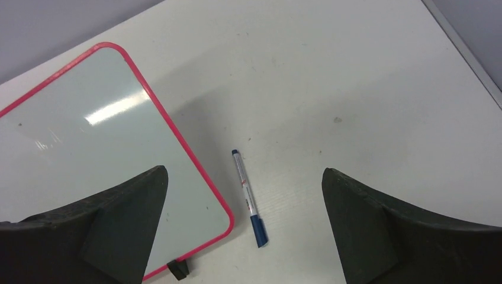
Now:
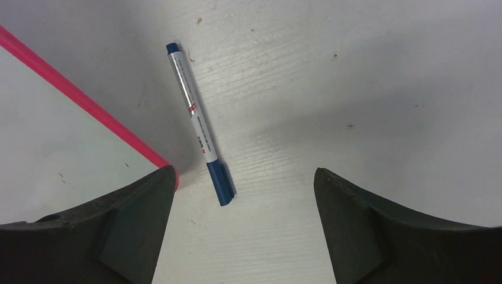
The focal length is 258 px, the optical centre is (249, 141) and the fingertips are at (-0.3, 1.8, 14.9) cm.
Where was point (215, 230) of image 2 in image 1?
[253, 274]
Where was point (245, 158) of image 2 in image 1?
[275, 214]
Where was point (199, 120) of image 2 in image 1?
[247, 189]
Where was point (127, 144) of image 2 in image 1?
[211, 192]
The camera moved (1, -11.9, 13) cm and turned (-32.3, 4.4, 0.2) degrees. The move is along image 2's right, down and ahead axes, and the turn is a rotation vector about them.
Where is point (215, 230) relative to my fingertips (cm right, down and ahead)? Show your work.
Match in image 1: (253, 274)
Lens distortion: small
Corrected for the turn = (253, 274) rotated by (32.3, -4.4, -0.2) degrees = (233, 118)
Disparity in y = 118 - 230 = -112 px
Pixels from centre = 118 - 141 = -23 px
Depth = (focal length · move down - pixels from centre · move ahead) / disparity = (258 · (-11.9) - (-23) · 13) / (-112) = (-3070.2 - (-299)) / (-112) = -2771.2 / (-112) = 24.7 cm
Right of the camera = (x - centre x) · depth / focal length = (215 - 249) · 24.7 / 258 = -3.3 cm
Down from the camera = (y - centre y) · depth / focal length = (230 - 141) · 24.7 / 258 = 8.5 cm
From the fingertips = (right, down, depth) - fingertips = (-3.3, 8.5, 24.7) - (-0.3, 1.8, 14.9) = (-3.0, 6.7, 9.8) cm
If I closed now, would that point be between the fingertips? no
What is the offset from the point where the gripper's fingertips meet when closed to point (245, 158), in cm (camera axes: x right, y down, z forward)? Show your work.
Match in image 1: (275, 214)
Lens distortion: small
Corrected for the turn = (275, 214) rotated by (32.3, -4.4, -0.2) degrees = (255, 64)
Disparity in y = 64 - 158 = -94 px
Pixels from centre = 64 - 141 = -77 px
Depth = (focal length · move down - pixels from centre · move ahead) / disparity = (258 · (-11.9) - (-77) · 13) / (-94) = (-3070.2 - (-1001)) / (-94) = -2069.2 / (-94) = 22.0 cm
Right of the camera = (x - centre x) · depth / focal length = (245 - 249) · 22.0 / 258 = -0.3 cm
Down from the camera = (y - centre y) · depth / focal length = (158 - 141) · 22.0 / 258 = 1.4 cm
From the fingertips = (right, down, depth) - fingertips = (-0.3, 1.4, 22.0) - (-0.3, 1.8, 14.9) = (0.0, -0.4, 7.1) cm
If I closed now, would that point be between the fingertips? no
